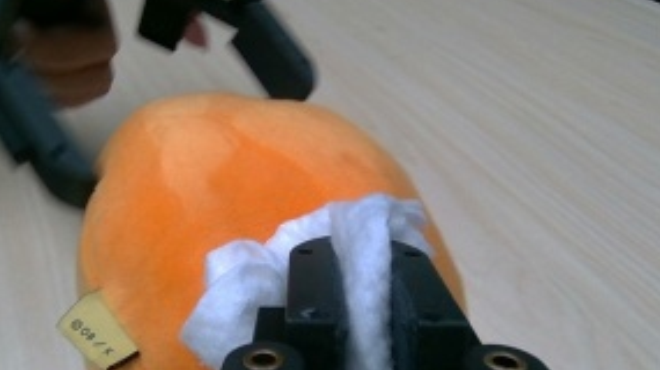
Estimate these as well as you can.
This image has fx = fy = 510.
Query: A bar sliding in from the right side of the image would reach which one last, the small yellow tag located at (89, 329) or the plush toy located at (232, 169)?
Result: The small yellow tag
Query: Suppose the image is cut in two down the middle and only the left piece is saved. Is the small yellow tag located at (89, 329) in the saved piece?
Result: Yes
